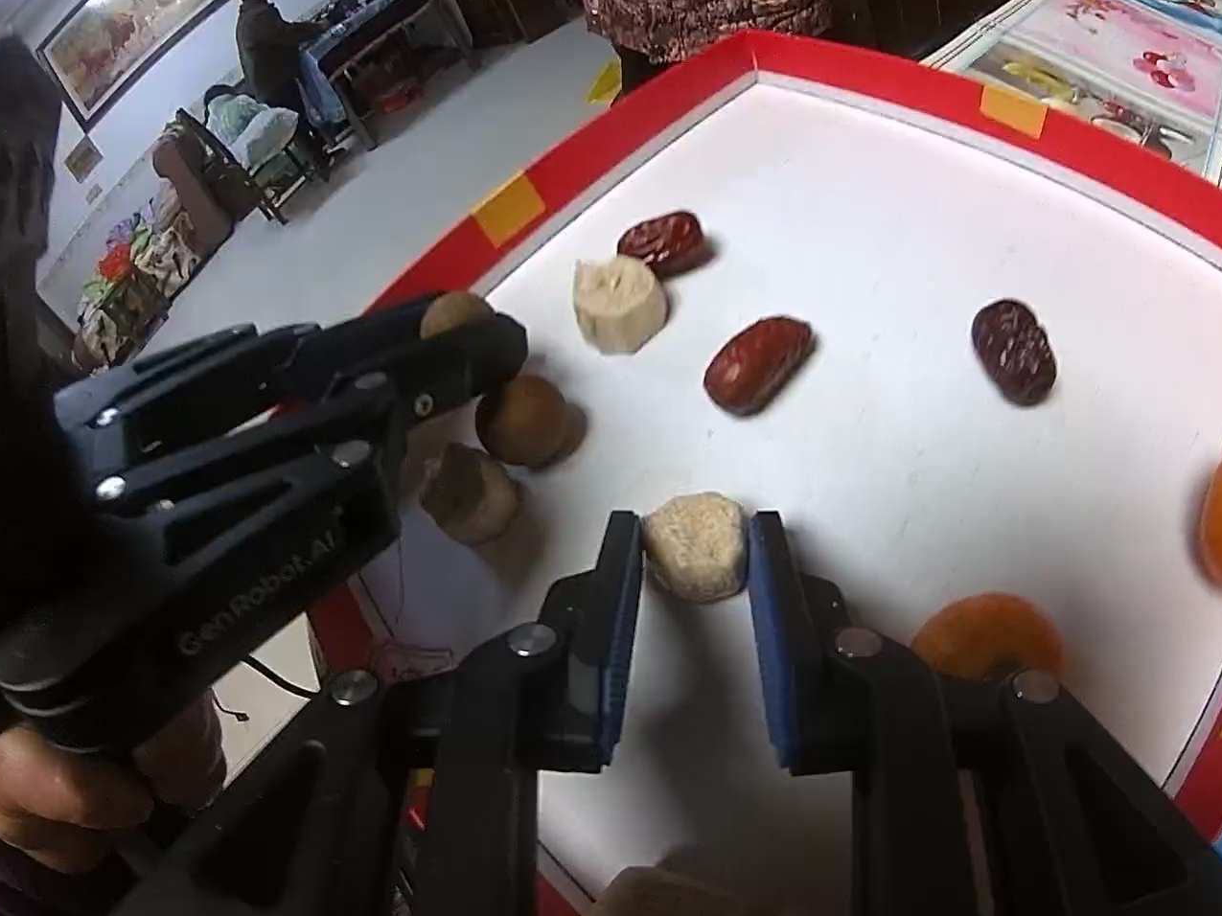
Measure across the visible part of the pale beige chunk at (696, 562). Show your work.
True size ≈ 2.4 cm
Edge pixels: (696, 493), (696, 604)
Apparent size = 604 - 493 = 111 px
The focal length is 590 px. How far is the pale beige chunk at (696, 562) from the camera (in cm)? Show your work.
Depth = focal length × true size / apparent size = 590 × 2.4 / 111 = 12.8 cm
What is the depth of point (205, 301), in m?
2.536
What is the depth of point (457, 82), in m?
3.042
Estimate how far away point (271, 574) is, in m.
0.066
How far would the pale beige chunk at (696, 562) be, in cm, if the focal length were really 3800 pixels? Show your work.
Depth = focal length × true size / apparent size = 3800 × 2.4 / 111 = 82.2 cm
